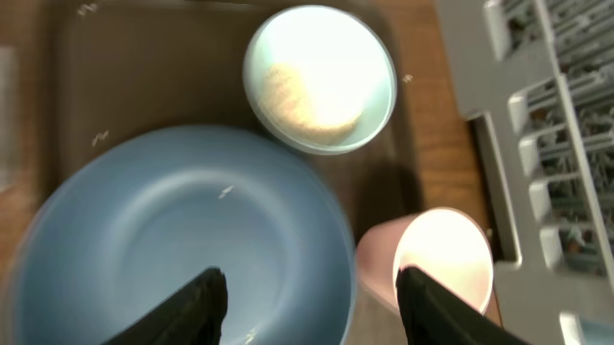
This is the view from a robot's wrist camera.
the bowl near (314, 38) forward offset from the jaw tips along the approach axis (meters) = 0.22
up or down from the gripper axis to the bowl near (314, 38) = up
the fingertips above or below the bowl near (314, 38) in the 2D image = below
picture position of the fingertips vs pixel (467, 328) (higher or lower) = higher
